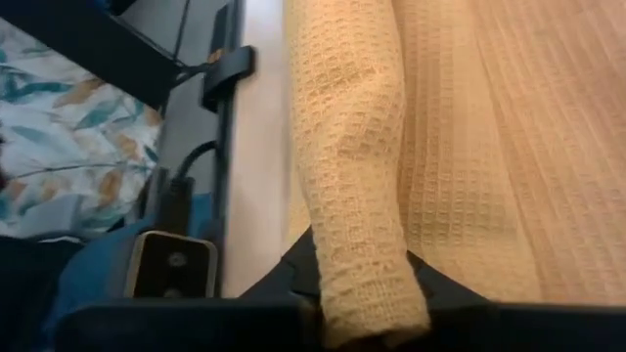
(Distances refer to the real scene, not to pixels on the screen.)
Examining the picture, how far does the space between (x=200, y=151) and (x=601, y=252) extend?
0.678ft

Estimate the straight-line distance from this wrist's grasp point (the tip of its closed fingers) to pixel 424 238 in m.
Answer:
0.038

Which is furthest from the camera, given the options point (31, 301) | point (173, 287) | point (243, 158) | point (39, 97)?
point (39, 97)

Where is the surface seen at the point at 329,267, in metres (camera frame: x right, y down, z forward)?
(0.004, 0.021, 0.075)

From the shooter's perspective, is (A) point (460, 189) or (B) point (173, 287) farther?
(B) point (173, 287)

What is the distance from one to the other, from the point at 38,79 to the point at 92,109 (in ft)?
0.802

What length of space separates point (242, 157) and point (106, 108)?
1.922 metres

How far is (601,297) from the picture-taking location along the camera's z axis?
0.305 ft

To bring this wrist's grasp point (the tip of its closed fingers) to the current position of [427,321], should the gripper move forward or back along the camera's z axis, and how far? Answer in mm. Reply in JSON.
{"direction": "back", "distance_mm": 56}

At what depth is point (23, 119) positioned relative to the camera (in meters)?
1.487

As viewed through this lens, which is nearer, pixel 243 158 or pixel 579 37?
pixel 579 37

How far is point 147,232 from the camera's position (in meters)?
0.149

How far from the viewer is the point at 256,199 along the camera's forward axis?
18.3cm

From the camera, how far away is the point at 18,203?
1454mm

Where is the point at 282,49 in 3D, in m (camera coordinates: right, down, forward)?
(-0.021, -0.087, 0.215)

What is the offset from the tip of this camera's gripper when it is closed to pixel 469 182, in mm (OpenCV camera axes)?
(51, -16, 16)

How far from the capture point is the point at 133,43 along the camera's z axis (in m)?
1.735

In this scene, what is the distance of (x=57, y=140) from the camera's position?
5.181 feet

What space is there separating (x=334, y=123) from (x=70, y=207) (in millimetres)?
807

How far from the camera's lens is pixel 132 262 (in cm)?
14.1

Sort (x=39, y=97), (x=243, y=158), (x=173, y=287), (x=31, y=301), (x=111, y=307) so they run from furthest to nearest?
(x=39, y=97) → (x=31, y=301) → (x=243, y=158) → (x=173, y=287) → (x=111, y=307)

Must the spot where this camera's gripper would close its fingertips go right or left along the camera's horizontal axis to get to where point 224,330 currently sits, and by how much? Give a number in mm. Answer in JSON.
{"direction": "left", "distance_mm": 21}

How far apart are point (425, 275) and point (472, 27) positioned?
5.06 inches

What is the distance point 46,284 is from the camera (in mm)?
573

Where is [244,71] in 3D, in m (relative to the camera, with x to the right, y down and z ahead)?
(-0.050, -0.075, 0.226)
